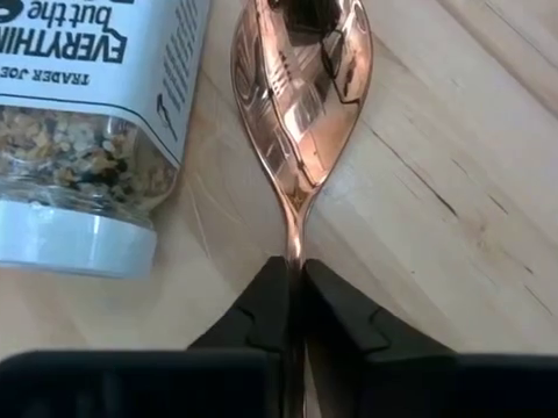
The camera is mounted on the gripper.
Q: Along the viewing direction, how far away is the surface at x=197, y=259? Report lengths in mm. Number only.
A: 105
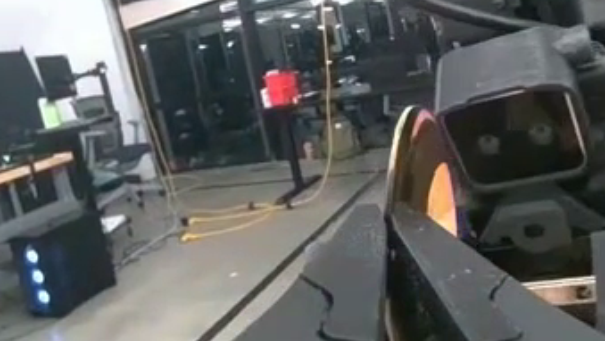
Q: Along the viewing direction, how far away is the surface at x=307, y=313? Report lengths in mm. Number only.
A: 67
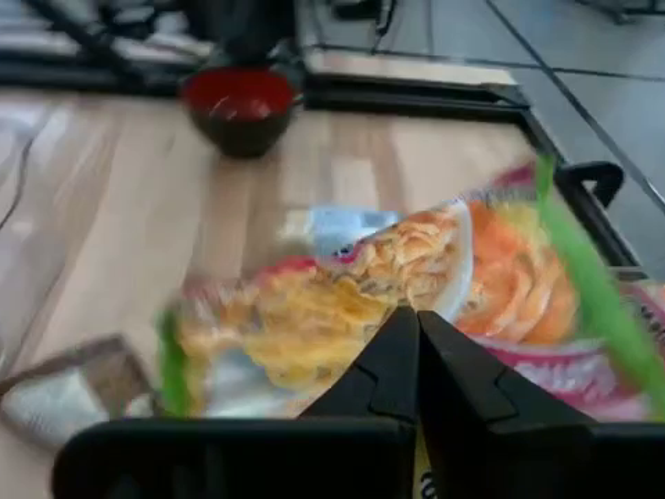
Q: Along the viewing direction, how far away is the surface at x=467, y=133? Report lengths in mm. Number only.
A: 592
